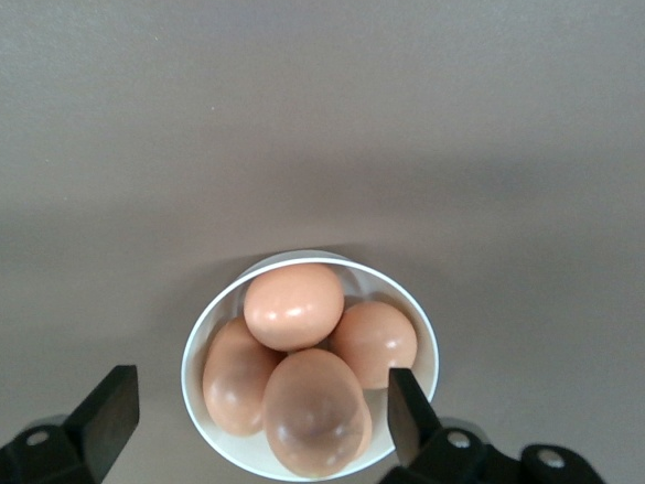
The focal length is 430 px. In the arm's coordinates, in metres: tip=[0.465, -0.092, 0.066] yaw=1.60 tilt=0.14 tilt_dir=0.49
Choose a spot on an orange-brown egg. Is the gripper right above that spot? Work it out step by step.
Orange-brown egg: at (239, 365)
Where the gripper would land: (266, 346)
Offset right in the image ≈ -0.012 m
Offset up in the image ≈ -0.010 m
Image right, in the arm's axes = (cos(yaw), sin(yaw)) = (cos(1.60), sin(1.60)) = (-0.029, 1.000)
Image up, in the arm's axes = (-sin(yaw), cos(yaw)) = (-1.000, -0.029)
Move = offset right · image right + offset up · image up = -0.012 · (-0.029, 1.000) + (-0.010) · (-1.000, -0.029) = (0.010, -0.012) m
Goal = tip + move = (0.465, -0.092) + (0.010, -0.012) = (0.475, -0.104) m
Distance to move = √(0.010² + (-0.012)²) = 0.016 m
Lined up (within 0.02 m)? 0.016 < 0.02, so yes
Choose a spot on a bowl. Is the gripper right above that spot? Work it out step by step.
Bowl: at (364, 282)
Where the gripper would land: (266, 346)
Offset right in the image ≈ 0.049 m
Offset up in the image ≈ 0.018 m
Image right, in the arm's axes = (cos(yaw), sin(yaw)) = (cos(1.60), sin(1.60)) = (-0.029, 1.000)
Image up, in the arm's axes = (-sin(yaw), cos(yaw)) = (-1.000, -0.029)
Move = offset right · image right + offset up · image up = 0.049 · (-0.029, 1.000) + 0.018 · (-1.000, -0.029) = (-0.019, 0.048) m
Goal = tip + move = (0.465, -0.092) + (-0.019, 0.048) = (0.446, -0.044) m
Distance to move = √((-0.019)² + 0.048²) = 0.052 m
Lined up (within 0.02 m)? 0.052 ≥ 0.02, so no
